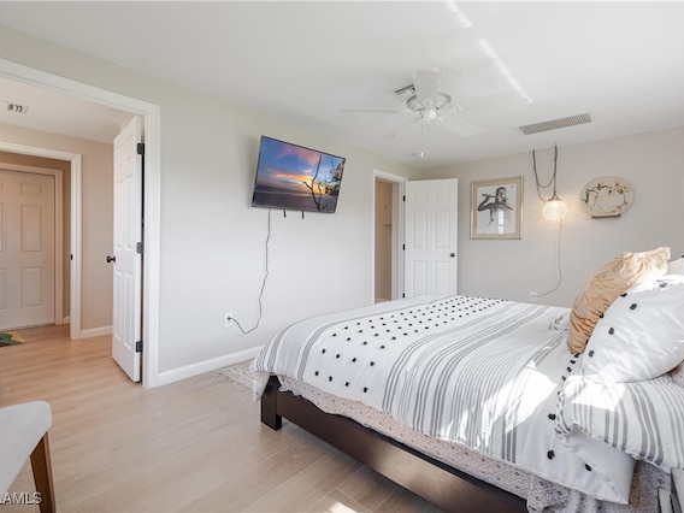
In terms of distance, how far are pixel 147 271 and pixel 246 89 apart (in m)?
1.63

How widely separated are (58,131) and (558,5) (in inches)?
180

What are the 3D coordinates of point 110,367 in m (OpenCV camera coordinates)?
(-2.01, 0.96, 2.99)

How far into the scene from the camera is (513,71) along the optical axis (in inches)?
94.1

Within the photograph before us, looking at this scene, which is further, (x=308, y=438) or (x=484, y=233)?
(x=484, y=233)

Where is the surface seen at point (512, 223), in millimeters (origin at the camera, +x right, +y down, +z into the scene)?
(2248, -436, 4511)

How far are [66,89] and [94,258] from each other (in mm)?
2409

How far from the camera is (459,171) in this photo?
196 inches

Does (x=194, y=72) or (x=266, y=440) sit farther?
(x=194, y=72)

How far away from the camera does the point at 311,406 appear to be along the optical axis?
1.79 m

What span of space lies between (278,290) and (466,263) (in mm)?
2820

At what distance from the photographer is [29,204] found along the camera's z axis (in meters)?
4.38

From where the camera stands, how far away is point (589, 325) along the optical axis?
4.39ft

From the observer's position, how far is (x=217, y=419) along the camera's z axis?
214 centimetres

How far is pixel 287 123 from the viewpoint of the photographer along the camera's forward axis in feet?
11.5

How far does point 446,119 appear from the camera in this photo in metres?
2.54

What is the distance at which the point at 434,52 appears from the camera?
2156 millimetres

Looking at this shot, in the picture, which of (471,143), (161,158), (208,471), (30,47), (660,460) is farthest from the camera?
(471,143)

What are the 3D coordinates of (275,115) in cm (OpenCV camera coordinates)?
(-64, -136, 331)

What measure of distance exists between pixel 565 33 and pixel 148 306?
10.7 ft

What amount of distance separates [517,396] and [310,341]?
38.5 inches

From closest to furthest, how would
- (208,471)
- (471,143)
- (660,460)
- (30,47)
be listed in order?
(660,460) → (208,471) → (30,47) → (471,143)

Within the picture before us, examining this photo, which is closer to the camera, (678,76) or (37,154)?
(678,76)
